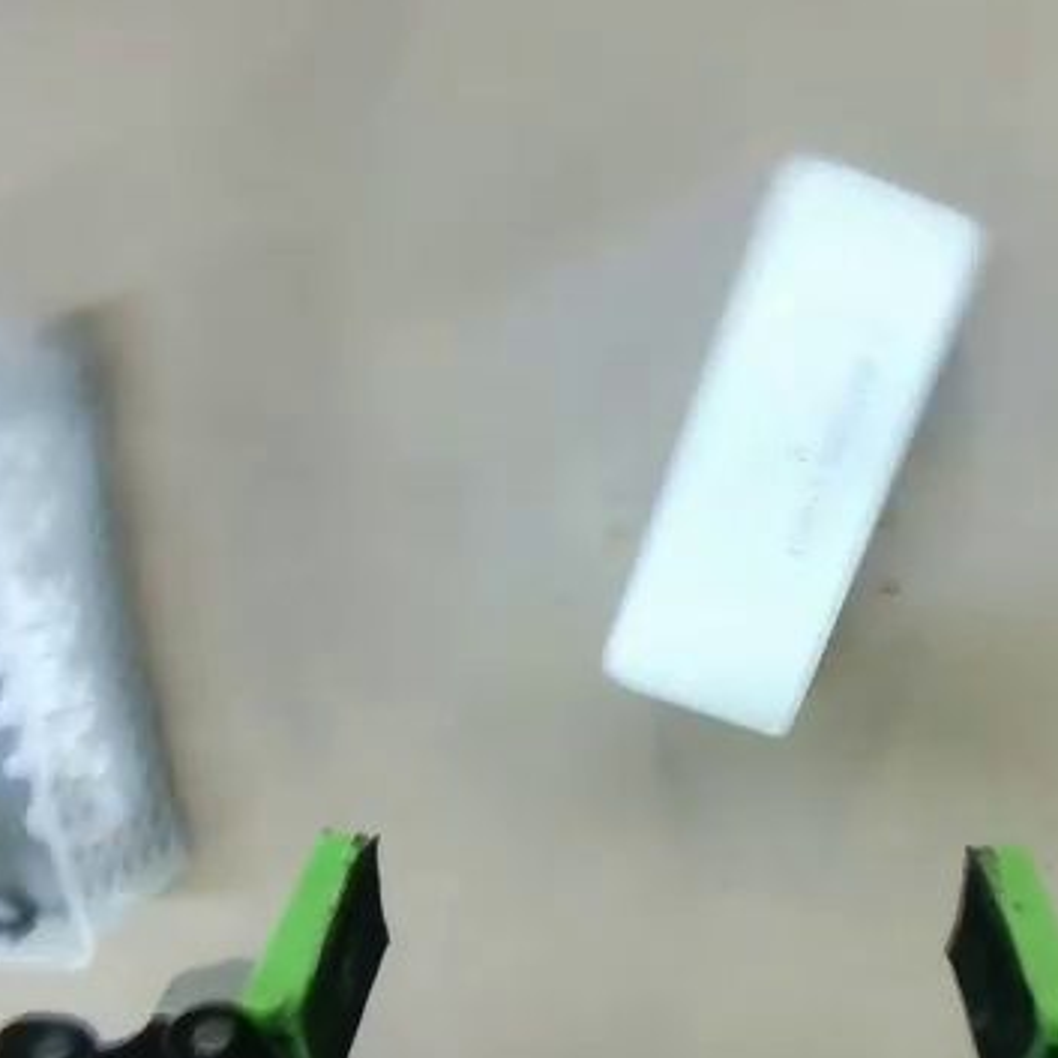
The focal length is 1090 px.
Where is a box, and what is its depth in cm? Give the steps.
Position in the image: (795, 481)
Edges: (691, 709), (892, 186)
Size in pixels = √((892 − 691)² + (709 − 186)²) = 560 px
Real size ≈ 12.8 cm
Depth = focal length × real size ÷ size in pixels = 1090 × 12.8 ÷ 560 = 24.9 cm
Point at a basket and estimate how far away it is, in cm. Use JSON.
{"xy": [64, 663], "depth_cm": 32.6}
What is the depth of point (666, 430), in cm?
31.3
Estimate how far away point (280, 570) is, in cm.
34.8
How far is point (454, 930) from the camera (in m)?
0.34
